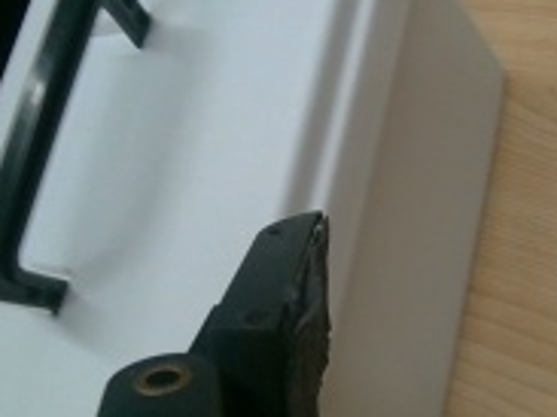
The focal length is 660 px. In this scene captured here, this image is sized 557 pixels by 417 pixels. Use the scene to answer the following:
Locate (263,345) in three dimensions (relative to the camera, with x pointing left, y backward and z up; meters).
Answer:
(0.001, -0.075, -0.015)

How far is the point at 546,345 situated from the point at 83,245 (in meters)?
0.180

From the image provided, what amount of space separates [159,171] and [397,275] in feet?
0.289

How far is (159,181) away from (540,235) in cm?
16.2

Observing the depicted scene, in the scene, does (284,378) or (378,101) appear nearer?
(284,378)

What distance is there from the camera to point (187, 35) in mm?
228

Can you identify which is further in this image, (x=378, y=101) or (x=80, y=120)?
(x=80, y=120)

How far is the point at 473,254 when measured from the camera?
0.287 metres

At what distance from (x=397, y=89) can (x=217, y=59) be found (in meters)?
0.060

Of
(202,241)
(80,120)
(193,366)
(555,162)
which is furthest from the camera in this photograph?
(555,162)

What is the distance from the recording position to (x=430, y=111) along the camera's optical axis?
246 mm

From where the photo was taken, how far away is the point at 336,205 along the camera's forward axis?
0.187 metres

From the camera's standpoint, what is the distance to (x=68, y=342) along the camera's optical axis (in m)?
0.221

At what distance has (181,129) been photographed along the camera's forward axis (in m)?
0.216

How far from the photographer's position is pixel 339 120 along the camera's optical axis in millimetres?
190

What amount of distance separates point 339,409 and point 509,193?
0.445 feet

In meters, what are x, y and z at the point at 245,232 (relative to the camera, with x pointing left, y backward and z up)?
(0.008, -0.186, -0.007)

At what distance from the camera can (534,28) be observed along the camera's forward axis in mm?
306

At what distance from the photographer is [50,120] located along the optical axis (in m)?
0.208

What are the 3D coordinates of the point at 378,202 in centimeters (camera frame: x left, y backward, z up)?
(-3.4, -22.1, 0.2)

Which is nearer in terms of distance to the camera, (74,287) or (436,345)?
(74,287)

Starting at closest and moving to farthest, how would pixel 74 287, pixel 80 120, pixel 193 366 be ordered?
pixel 193 366
pixel 74 287
pixel 80 120

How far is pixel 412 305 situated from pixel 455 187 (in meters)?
0.056
